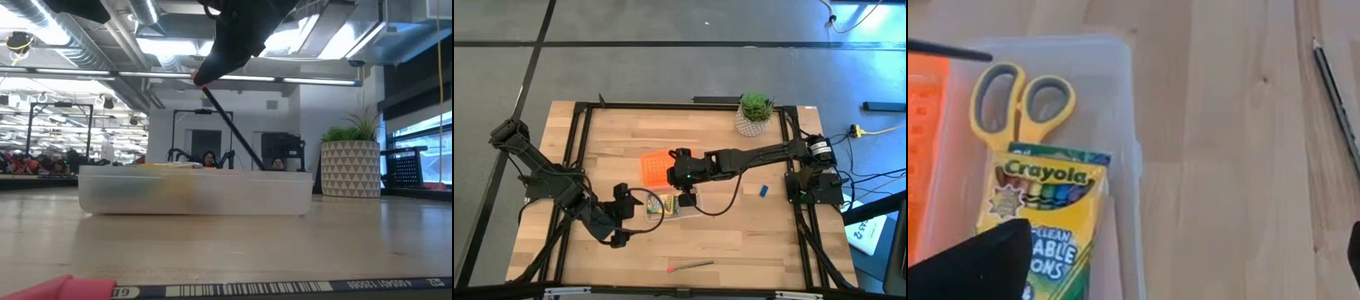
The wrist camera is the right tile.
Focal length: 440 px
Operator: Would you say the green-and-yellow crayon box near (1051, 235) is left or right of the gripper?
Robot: left
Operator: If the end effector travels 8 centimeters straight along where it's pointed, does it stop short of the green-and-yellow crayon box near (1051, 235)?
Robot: yes
